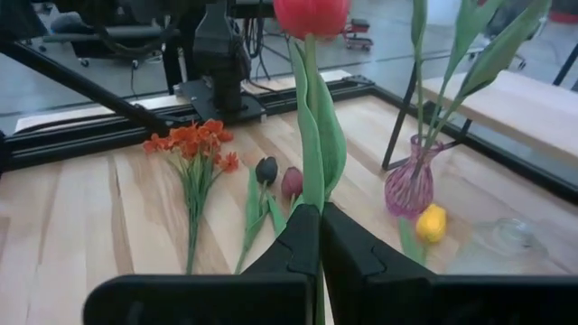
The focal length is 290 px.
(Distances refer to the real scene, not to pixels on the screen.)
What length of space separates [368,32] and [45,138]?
4394mm

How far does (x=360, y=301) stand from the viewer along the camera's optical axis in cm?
6.1

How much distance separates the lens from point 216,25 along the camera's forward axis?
1.575 feet

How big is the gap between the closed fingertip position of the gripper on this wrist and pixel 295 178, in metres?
0.296

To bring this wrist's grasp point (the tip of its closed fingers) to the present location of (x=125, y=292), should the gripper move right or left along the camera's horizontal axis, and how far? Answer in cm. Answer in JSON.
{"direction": "left", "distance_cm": 3.1}

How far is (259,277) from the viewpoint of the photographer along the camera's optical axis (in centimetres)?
3.6

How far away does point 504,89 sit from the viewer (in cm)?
39.4

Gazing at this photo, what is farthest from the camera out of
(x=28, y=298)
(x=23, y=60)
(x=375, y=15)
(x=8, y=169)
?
(x=375, y=15)

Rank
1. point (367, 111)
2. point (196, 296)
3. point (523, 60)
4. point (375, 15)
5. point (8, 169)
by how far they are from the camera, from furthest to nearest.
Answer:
point (375, 15) > point (523, 60) > point (367, 111) > point (8, 169) > point (196, 296)

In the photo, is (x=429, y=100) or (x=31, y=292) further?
(x=429, y=100)

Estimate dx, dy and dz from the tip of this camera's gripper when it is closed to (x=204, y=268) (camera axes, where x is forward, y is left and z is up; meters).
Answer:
(0.206, 0.103, -0.095)

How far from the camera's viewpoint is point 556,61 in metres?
2.921

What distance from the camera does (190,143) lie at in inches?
16.91

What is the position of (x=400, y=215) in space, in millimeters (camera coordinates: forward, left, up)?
(385, -145, -68)

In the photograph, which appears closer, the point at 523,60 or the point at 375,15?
the point at 523,60

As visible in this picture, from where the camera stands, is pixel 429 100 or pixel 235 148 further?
pixel 235 148

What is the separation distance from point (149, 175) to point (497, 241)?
1.446 ft

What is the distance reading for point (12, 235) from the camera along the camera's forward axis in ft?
1.103

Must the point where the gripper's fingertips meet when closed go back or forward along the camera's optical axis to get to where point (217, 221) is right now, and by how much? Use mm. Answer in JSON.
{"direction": "forward", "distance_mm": 261}

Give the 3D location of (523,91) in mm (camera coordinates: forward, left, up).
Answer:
(392, -315, 98)

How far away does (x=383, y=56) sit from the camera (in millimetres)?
3733

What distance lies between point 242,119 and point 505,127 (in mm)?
408

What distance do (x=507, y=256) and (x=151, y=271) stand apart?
14.04 inches

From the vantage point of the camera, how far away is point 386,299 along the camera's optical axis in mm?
49

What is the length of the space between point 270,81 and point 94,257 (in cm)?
55.0

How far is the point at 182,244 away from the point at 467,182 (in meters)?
0.431

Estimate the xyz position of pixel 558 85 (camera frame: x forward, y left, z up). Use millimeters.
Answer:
(2688, -2484, 727)
